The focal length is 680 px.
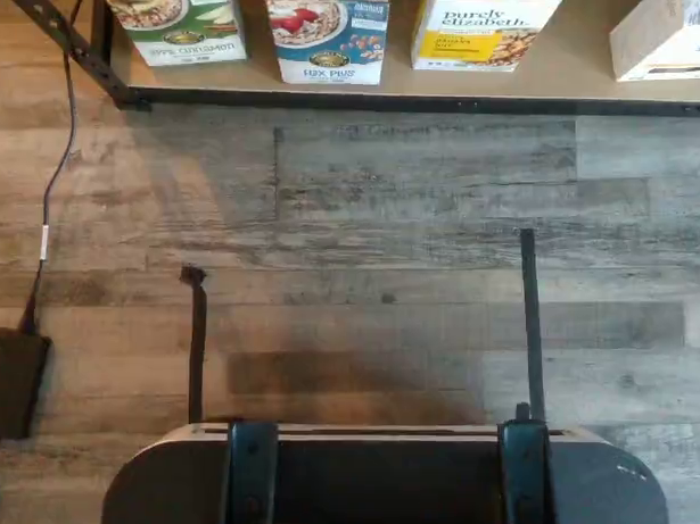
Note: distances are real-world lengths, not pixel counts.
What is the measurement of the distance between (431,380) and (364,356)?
0.320ft

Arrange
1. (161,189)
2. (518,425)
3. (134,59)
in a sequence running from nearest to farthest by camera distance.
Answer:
(518,425) < (134,59) < (161,189)

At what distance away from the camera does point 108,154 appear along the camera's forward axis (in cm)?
96.3

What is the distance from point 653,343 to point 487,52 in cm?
45.4

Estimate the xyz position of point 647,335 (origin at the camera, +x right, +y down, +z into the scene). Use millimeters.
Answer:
(407, 101, 941)

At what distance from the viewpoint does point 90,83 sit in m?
0.972

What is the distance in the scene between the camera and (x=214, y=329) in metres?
0.943

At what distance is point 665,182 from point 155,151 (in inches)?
27.97

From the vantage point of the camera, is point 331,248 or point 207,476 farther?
point 331,248

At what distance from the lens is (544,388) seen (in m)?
0.935

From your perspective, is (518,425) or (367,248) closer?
(518,425)

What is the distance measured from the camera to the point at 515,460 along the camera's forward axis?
0.584 meters

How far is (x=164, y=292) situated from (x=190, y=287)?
0.120ft

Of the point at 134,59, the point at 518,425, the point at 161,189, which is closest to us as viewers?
the point at 518,425

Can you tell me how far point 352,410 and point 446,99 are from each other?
0.436 m

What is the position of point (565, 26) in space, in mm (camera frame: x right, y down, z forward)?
(281, -307, 906)

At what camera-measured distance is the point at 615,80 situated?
2.954 feet

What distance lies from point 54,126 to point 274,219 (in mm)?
333

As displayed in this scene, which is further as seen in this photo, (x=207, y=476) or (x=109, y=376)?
(x=109, y=376)

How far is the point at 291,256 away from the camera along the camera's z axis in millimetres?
951

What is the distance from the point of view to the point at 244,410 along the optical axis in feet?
3.062

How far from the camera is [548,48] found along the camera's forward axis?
90.2 cm

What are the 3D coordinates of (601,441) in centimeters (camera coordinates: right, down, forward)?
(22.7, 16.2, 61.8)
